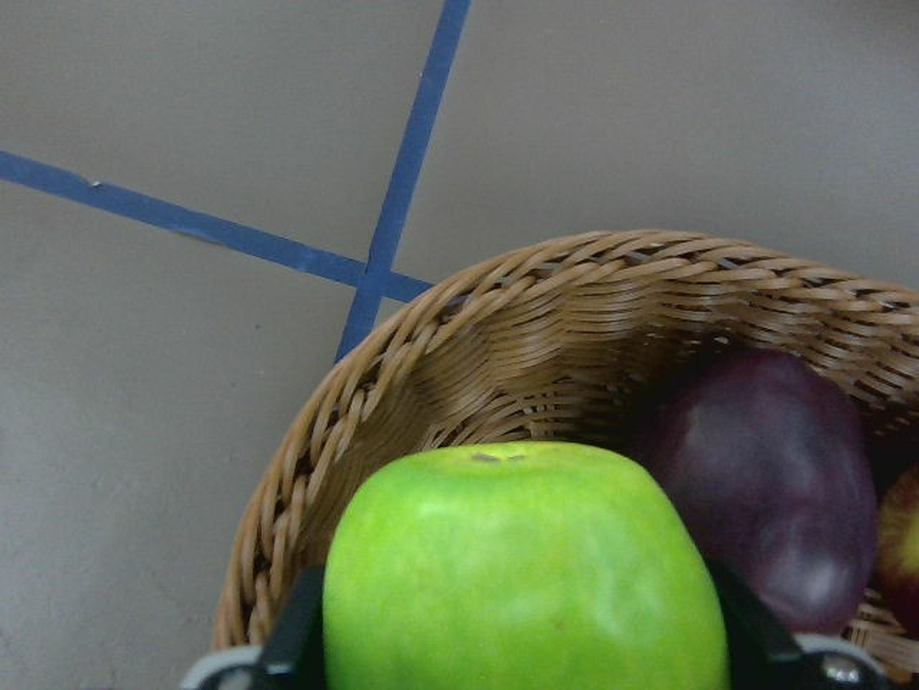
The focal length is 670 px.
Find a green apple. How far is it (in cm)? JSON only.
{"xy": [519, 564], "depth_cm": 13.3}
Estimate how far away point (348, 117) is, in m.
0.26
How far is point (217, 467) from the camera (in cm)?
24.0
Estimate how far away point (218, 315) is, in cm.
24.5
